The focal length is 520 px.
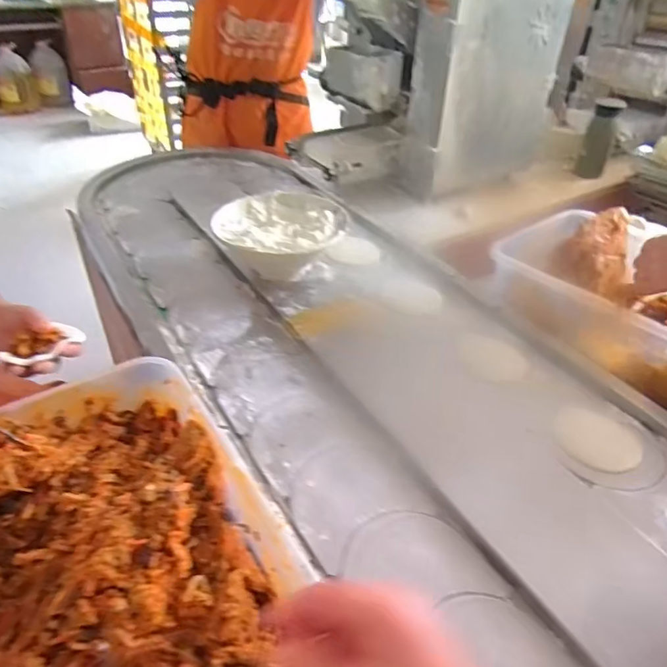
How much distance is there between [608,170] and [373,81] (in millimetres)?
657

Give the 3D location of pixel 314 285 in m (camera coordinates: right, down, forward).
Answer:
(-0.033, -0.081, 0.877)

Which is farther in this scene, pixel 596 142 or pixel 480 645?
pixel 596 142

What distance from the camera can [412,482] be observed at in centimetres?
58.0

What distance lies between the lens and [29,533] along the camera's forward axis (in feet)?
1.587

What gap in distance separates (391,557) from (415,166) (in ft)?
2.780

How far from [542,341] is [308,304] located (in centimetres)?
35.8

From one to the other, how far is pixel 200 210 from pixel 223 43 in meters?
0.541

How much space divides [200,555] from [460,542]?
0.254 metres

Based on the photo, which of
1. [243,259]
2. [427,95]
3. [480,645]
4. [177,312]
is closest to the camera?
[480,645]

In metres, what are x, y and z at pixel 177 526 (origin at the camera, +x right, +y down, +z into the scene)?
(-0.126, 0.155, 0.419)

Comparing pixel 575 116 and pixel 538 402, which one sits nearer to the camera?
pixel 538 402

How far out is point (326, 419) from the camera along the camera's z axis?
0.659 meters

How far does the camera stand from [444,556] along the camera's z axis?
51.0 centimetres

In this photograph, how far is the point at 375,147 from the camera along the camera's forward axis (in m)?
1.130

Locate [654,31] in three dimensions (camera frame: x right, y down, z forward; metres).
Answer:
(0.919, -0.866, 1.493)

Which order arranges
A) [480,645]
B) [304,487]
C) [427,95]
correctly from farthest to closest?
[427,95]
[304,487]
[480,645]

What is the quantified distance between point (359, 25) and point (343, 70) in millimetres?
170

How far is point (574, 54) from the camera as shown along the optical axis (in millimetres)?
1603

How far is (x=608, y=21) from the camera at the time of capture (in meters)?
1.510

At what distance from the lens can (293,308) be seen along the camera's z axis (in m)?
0.821

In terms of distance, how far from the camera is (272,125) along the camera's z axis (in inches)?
55.87
